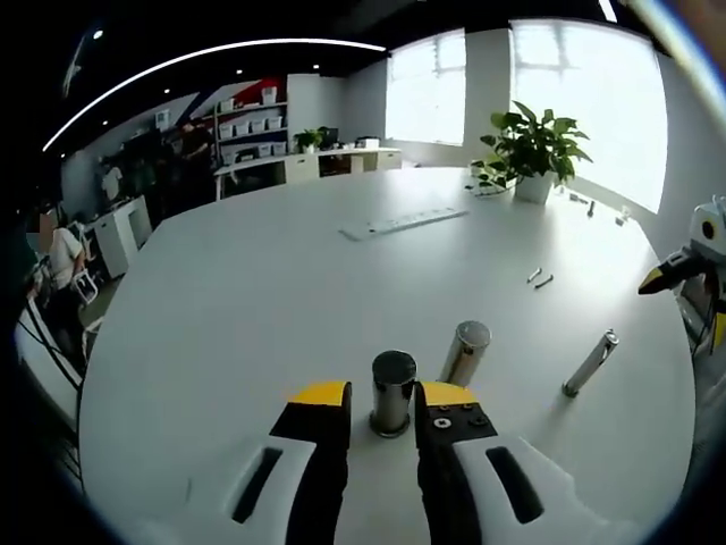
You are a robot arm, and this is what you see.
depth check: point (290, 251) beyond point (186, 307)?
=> yes
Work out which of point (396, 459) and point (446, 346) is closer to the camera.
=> point (396, 459)
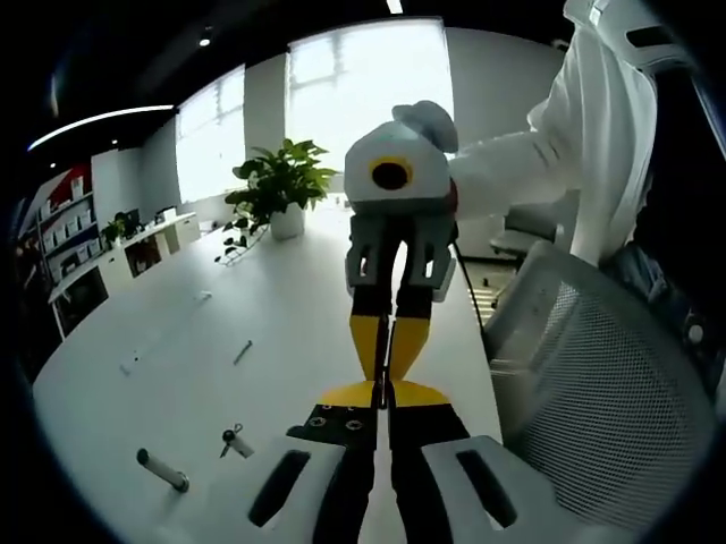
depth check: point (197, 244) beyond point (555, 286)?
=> yes
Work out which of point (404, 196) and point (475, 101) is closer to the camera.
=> point (404, 196)
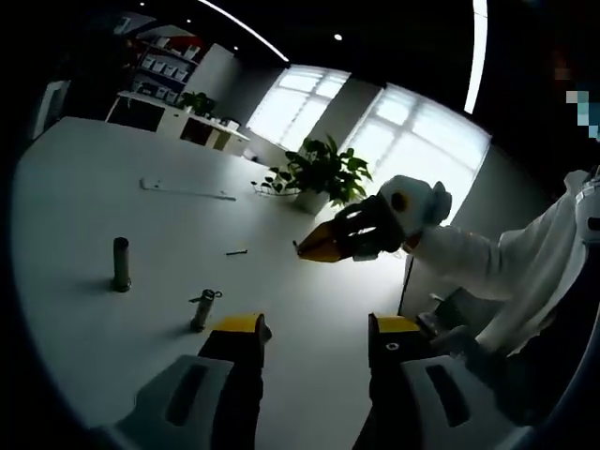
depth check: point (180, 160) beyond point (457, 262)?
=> yes
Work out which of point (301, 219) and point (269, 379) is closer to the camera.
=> point (269, 379)
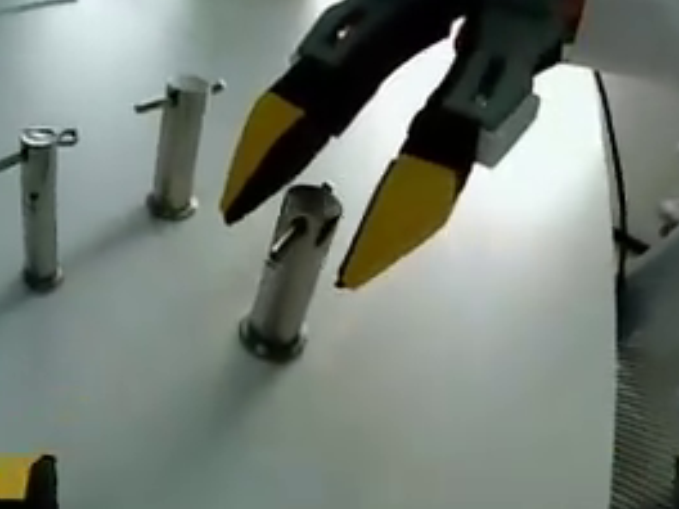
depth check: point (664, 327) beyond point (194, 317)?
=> yes
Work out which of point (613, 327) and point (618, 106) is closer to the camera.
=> point (613, 327)
